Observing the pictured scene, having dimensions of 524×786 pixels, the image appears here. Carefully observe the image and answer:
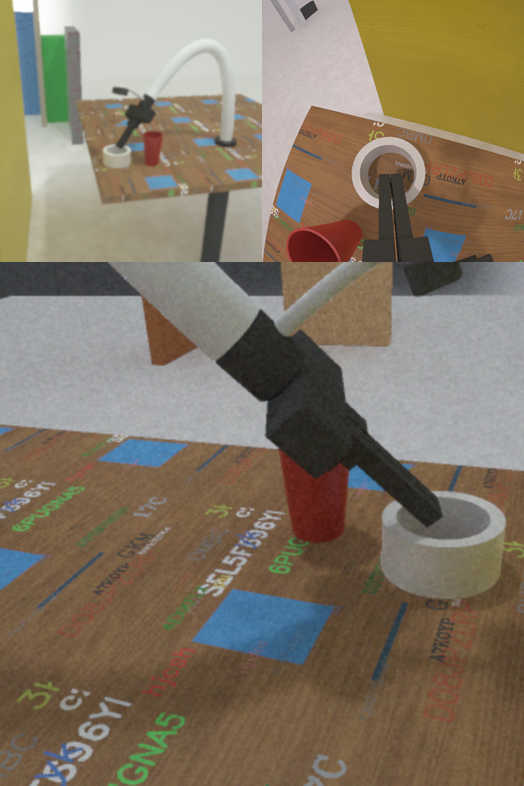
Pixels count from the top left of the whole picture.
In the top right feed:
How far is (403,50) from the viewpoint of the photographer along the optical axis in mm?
443

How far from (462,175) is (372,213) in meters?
0.161

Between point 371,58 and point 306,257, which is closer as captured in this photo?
point 306,257

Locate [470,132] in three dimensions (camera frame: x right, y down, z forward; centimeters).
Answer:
(47.1, 0.9, 81.8)

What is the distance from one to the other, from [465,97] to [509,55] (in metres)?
0.275

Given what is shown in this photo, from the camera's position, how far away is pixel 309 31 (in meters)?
1.649

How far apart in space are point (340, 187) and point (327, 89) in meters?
1.097

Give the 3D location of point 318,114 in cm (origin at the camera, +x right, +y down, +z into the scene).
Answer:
(-16.1, -3.6, 28.9)

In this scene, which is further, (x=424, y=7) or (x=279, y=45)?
(x=279, y=45)

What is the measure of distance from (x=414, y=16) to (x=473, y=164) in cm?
38.2

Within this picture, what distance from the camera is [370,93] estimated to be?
1063 mm

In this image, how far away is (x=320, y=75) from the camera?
3.939 feet

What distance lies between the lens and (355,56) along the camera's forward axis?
1245 mm

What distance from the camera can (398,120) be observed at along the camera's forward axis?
3.167ft

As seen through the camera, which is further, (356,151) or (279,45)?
(279,45)

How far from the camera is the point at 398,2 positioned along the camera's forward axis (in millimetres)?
282

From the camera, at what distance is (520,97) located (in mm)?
416
